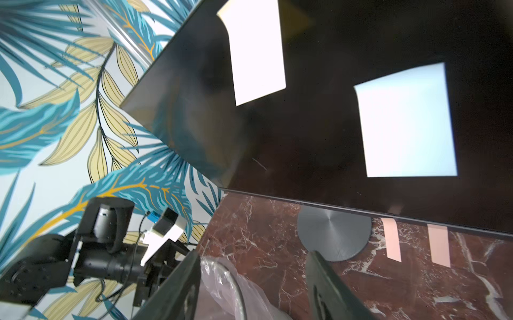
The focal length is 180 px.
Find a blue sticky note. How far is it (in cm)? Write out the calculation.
Pixel: (405, 122)
Endpoints: (399, 72), (411, 176)
Span in pixels = √((411 - 399)² + (176 - 72)²) = 105 px
Actual span ≈ 7.3 cm
Distance = focal length × actual span / span in pixels = 180 × 7.3 / 105 = 12.5 cm
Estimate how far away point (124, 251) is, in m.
0.326
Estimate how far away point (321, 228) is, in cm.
50.7
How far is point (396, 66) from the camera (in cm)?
12.7
